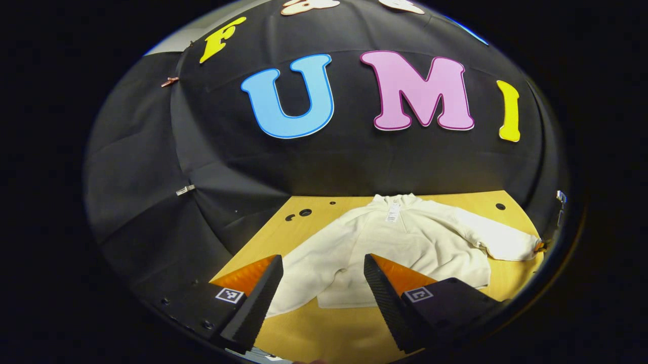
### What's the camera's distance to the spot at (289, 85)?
42.1 centimeters

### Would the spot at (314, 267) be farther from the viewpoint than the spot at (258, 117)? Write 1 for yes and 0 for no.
0

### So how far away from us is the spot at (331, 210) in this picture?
62.6 centimeters

